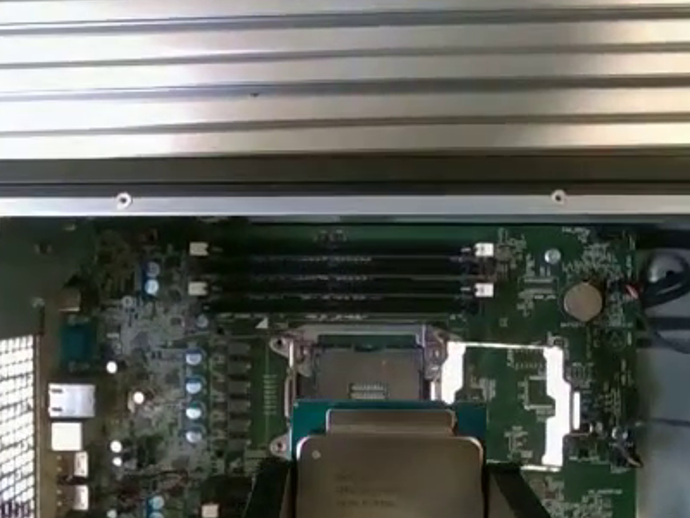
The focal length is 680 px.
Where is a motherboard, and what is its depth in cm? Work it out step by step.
Pixel: (214, 327)
Edge pixels: (97, 387), (633, 383)
Size in pixels = √((633 − 97)² + (387 − 383)²) = 536 px
Physical size ≈ 28.5 cm
Depth = focal length × physical size / size in pixels = 680 × 28.5 / 536 = 36.2 cm
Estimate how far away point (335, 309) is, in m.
0.366
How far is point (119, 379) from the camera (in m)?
0.366
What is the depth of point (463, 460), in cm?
15.7
